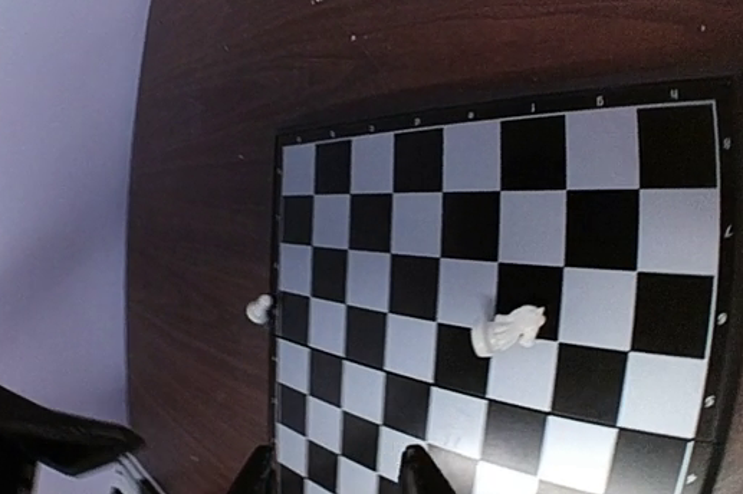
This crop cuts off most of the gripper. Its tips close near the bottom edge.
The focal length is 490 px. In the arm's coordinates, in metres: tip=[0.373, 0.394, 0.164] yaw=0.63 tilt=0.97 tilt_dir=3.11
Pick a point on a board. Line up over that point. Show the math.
Board: pixel (592, 206)
Where the gripper would land: (576, 362)
Offset right in the picture: about 0.009 m
Offset up in the picture: about 0.064 m
Picture right, in the arm's axes = (cos(yaw), sin(yaw)) = (cos(0.63), sin(0.63)) = (0.808, 0.589)
Picture up, in the arm's axes = (-sin(yaw), cos(yaw)) = (-0.589, 0.808)
Move = offset right * picture right + offset up * picture up = 0.009 * (0.808, 0.589) + 0.064 * (-0.589, 0.808) = (-0.030, 0.057) m
Goal = tip + move = (0.373, 0.394) + (-0.030, 0.057) = (0.343, 0.451) m
Distance to move = sqrt((-0.030)^2 + 0.057^2) = 0.064 m
Lined up before moving (within 0.02 m)? 0.064 >= 0.02, so no
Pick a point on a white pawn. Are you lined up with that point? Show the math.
White pawn: pixel (497, 335)
Where the gripper would land: (576, 362)
Offset right in the picture: about -0.037 m
Offset up in the picture: about 0.011 m
Picture right, in the arm's axes = (cos(yaw), sin(yaw)) = (cos(0.63), sin(0.63)) = (0.808, 0.589)
Picture up, in the arm's axes = (-sin(yaw), cos(yaw)) = (-0.589, 0.808)
Move = offset right * picture right + offset up * picture up = -0.037 * (0.808, 0.589) + 0.011 * (-0.589, 0.808) = (-0.036, -0.013) m
Goal = tip + move = (0.373, 0.394) + (-0.036, -0.013) = (0.337, 0.381) m
Distance to move = sqrt((-0.036)^2 + (-0.013)^2) = 0.038 m
Lined up (within 0.02 m)? 0.038 >= 0.02, so no
